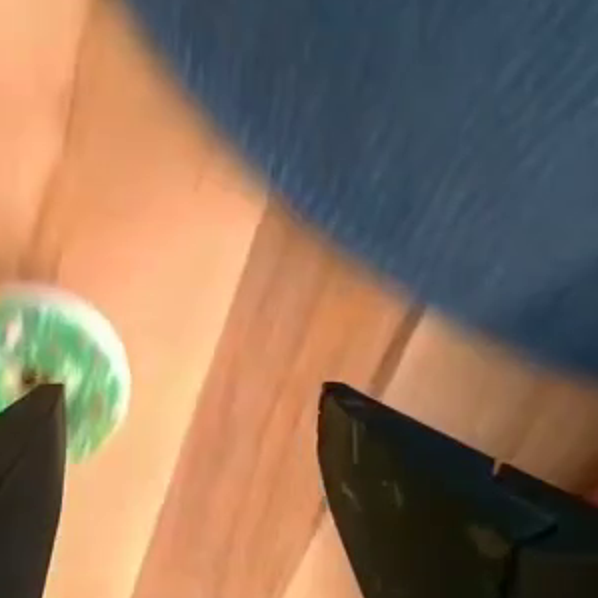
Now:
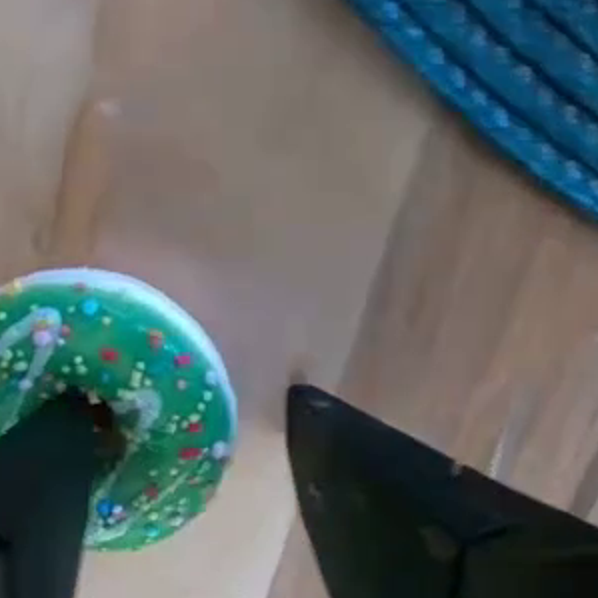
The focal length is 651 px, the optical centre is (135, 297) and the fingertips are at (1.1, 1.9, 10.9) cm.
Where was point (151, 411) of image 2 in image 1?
[76, 381]
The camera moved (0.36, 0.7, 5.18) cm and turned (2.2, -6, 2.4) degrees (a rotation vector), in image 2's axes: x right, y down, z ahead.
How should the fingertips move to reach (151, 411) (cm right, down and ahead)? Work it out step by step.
Same point in image 1: (76, 381)
Lens distortion: small
Corrected for the turn = (76, 381) rotated by (-2.2, 6, -2.4) degrees = (148, 407)
Shift in y = 407 - 411 = -4 px, too small to triangulate
Depth ≈ 9.3 cm
Right of the camera = (x - centre x) · depth / focal length = (151 - 135) · 9.3 / 651 = 0.2 cm
Down from the camera = (y - centre y) · depth / focal length = (411 - 297) · 9.3 / 651 = 1.6 cm
From the fingertips = (right, down, depth) - fingertips = (0.2, 1.6, 9.3) - (1.1, 1.9, 10.9) = (-0.9, -0.3, -1.6) cm
Would the fingertips close on that exact spot? yes
